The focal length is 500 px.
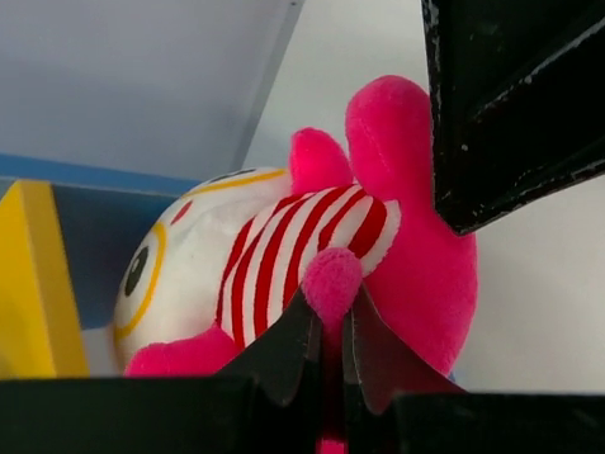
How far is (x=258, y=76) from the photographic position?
510 millimetres

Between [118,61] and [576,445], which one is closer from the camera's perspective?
[576,445]

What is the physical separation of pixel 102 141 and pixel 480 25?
0.403 meters

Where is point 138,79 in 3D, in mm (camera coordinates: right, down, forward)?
(-140, -127, 431)

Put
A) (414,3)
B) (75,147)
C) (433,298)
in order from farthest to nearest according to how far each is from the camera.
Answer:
(75,147)
(414,3)
(433,298)

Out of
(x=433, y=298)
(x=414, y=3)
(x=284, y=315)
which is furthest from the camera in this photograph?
(x=414, y=3)

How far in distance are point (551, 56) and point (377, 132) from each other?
0.230 ft

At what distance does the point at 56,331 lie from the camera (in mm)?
177

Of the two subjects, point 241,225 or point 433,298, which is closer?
point 433,298

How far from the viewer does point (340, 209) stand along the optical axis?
159mm

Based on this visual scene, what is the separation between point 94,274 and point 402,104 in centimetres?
21.9

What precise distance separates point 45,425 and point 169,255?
0.164m

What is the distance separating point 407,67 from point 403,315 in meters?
0.303

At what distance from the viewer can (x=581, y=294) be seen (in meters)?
0.307

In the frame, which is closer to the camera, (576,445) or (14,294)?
(576,445)

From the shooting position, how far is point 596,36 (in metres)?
0.082

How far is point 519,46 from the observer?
92 mm

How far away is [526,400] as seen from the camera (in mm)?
32

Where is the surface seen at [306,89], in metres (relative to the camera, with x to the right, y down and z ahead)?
(0.004, -0.129, 0.464)

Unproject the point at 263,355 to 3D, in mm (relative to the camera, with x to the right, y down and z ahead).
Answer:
(-7, 23, 88)

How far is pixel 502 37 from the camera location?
9.3cm

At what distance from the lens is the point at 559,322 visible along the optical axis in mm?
315

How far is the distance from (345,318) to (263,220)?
8.0cm
